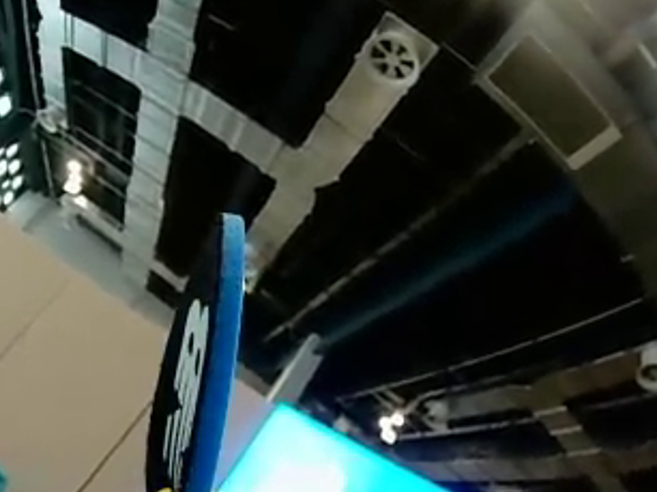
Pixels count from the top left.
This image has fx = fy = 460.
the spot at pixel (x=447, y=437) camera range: 8.11 meters.
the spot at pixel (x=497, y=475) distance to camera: 8.01 meters.
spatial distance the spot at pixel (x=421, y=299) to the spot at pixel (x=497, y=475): 4.46 meters.
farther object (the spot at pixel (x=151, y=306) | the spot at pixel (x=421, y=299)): The spot at pixel (x=151, y=306).
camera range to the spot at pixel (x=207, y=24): 5.36 meters.
